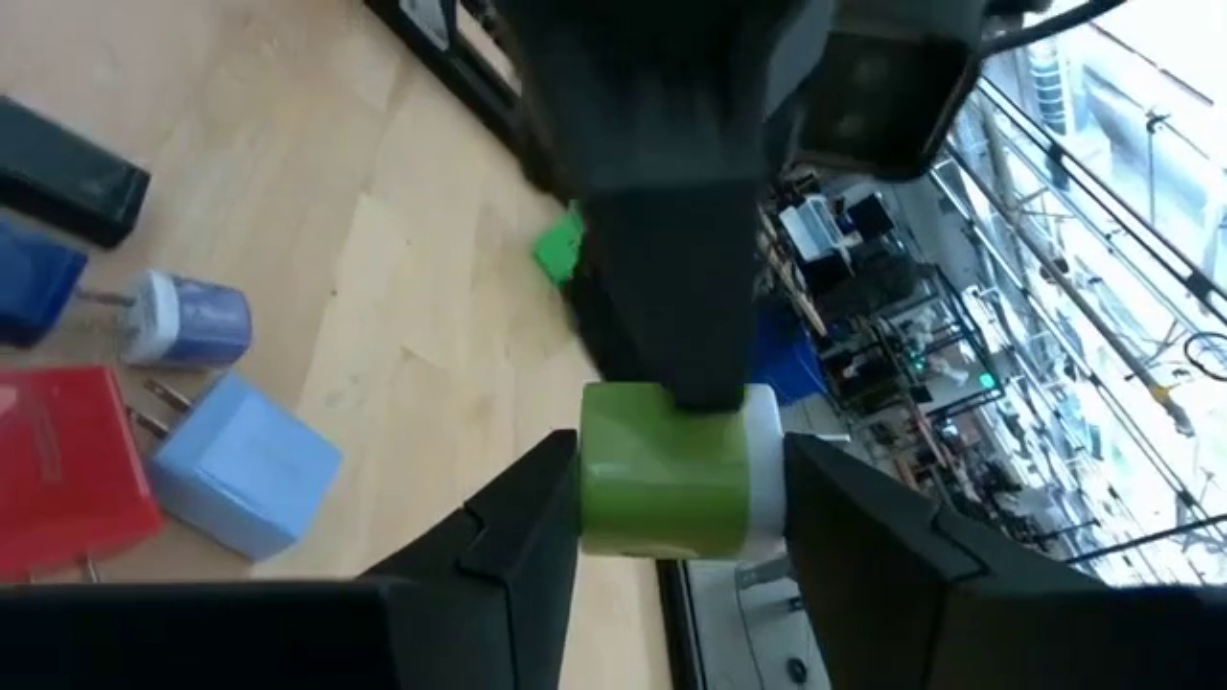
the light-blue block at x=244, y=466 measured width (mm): 55
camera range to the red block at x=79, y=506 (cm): 17
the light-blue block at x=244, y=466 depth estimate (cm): 21
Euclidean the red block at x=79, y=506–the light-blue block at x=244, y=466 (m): 0.05
